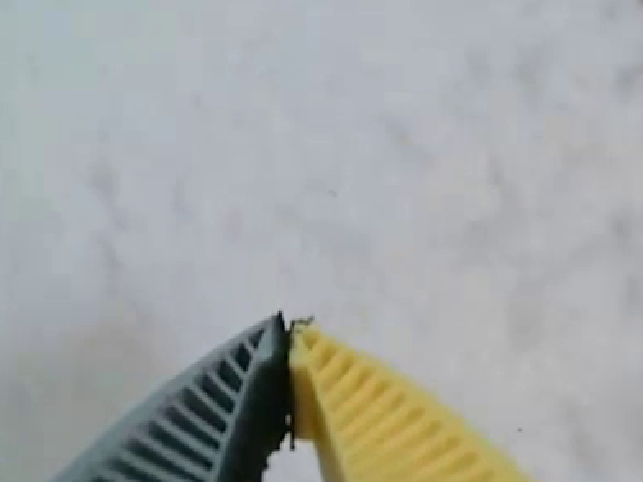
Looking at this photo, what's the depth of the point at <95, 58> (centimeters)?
Looks like 21.8 cm.
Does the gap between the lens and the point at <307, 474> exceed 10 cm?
yes
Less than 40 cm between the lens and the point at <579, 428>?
yes
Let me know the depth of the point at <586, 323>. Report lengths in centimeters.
Around 18.0 cm.
